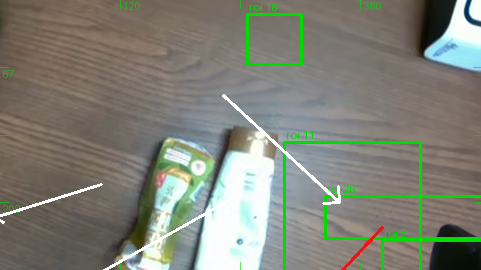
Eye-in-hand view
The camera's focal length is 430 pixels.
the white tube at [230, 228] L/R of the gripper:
Right.
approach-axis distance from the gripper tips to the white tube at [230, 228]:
9 in.
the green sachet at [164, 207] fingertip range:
12 in.
